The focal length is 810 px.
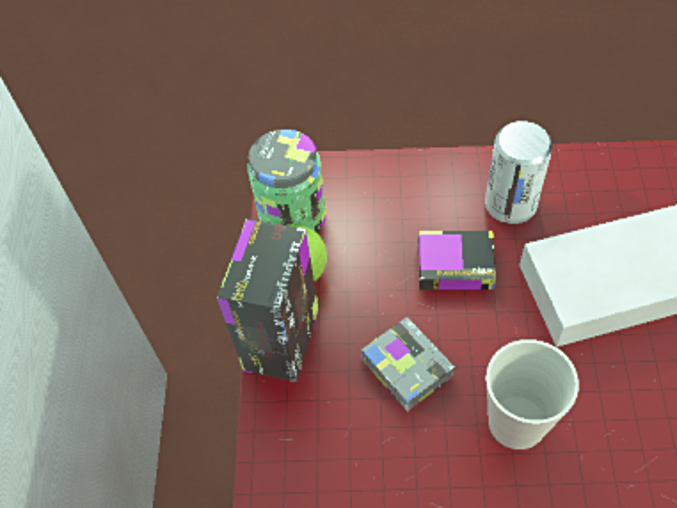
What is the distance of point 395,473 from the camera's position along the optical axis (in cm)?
84.8

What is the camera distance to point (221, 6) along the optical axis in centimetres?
233.1

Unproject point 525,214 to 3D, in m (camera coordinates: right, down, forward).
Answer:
(0.231, -0.049, 0.999)

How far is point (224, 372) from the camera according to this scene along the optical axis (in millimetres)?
1700

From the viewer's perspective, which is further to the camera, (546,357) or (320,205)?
(320,205)

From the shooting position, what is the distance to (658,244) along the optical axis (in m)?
0.93

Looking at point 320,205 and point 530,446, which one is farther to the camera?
point 320,205

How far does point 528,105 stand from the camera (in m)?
2.07

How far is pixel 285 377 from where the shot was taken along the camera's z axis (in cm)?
91.1

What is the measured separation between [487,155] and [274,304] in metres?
0.44

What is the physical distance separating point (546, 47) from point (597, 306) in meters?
1.45

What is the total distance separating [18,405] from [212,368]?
717 millimetres

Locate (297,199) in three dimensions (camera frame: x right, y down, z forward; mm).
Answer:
(-47, -62, 944)

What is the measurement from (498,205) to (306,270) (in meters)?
0.28

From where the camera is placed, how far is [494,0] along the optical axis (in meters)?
2.29

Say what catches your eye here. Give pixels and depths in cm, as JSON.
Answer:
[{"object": "can", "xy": [517, 171], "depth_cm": 93.0}, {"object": "cup", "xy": [528, 391], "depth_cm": 87.1}, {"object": "box", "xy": [270, 299], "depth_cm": 78.3}]

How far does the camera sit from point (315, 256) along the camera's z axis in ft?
3.08
